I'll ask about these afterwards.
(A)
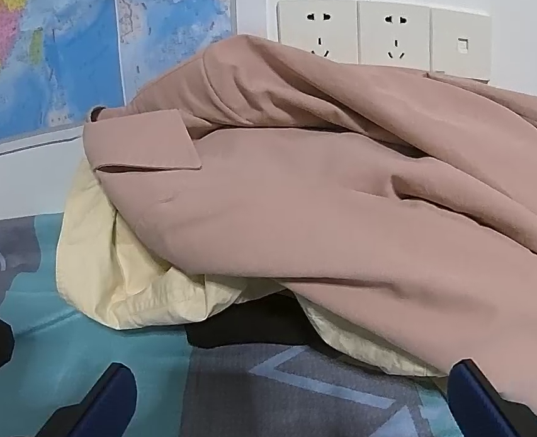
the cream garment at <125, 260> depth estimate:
29.0 centimetres
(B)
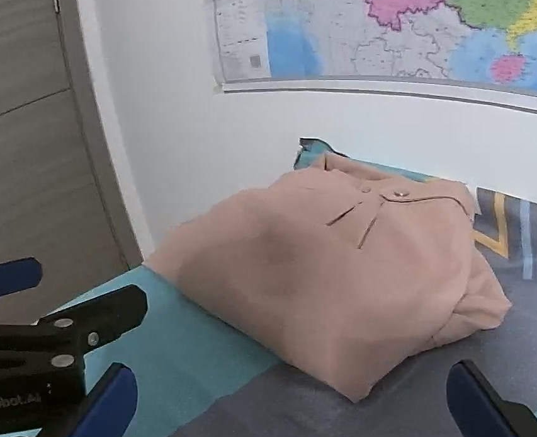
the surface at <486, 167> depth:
36.5 centimetres
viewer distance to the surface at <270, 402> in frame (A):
23.7 centimetres
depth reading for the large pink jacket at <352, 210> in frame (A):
20.2 centimetres
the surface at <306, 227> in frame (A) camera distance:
19.8 centimetres
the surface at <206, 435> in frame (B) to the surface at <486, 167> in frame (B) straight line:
36.4 centimetres
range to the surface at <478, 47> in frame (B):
31.9 centimetres
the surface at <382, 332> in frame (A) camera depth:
17.7 centimetres
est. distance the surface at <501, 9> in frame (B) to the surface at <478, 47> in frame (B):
4.9 centimetres
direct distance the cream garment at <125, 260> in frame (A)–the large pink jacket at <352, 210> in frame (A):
18.3 centimetres
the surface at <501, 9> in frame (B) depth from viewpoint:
28.2 centimetres
